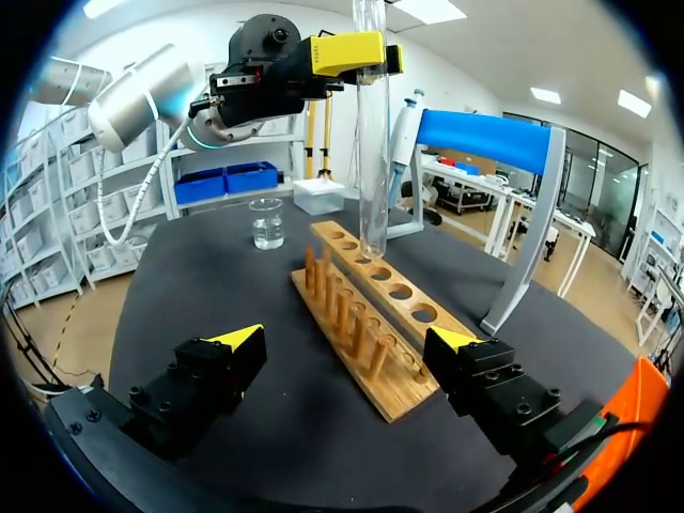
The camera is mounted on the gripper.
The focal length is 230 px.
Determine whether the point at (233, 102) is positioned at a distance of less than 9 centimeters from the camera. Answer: Nope.
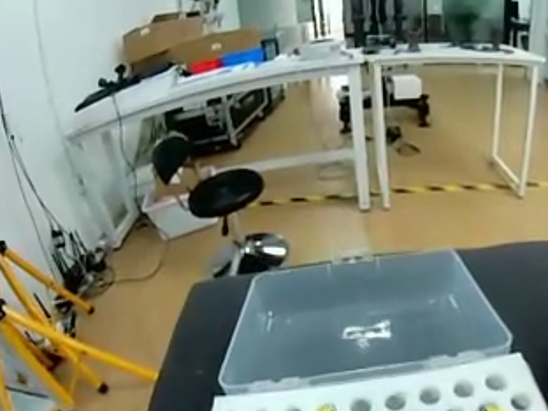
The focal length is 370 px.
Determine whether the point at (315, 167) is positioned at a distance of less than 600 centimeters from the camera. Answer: Yep.
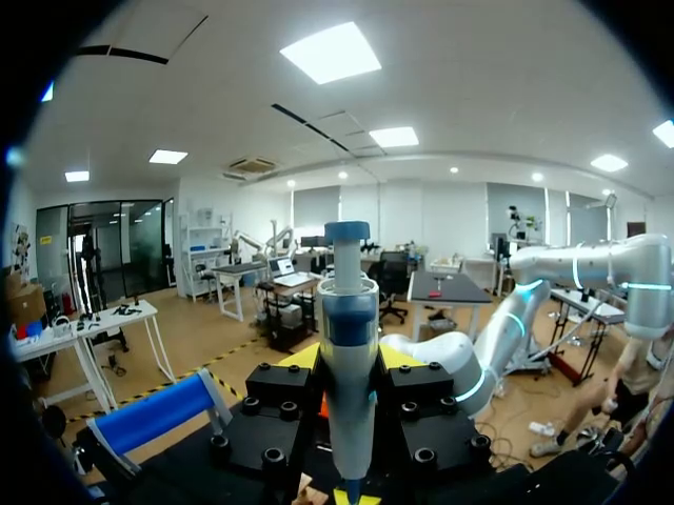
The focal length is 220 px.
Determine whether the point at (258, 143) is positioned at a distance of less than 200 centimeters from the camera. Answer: Nope.
